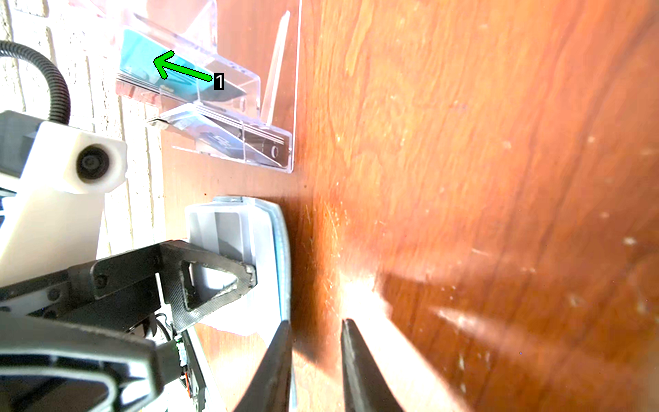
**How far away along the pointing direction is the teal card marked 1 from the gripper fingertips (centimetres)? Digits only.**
7.8

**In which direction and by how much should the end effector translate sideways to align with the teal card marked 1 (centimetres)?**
8.1 to the left

